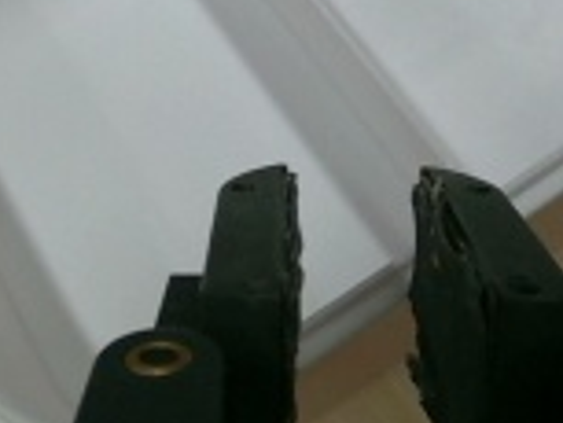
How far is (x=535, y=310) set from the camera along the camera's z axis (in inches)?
2.88

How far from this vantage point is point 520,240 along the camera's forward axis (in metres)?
0.085

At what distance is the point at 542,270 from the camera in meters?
0.078

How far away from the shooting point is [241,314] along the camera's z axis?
0.248ft
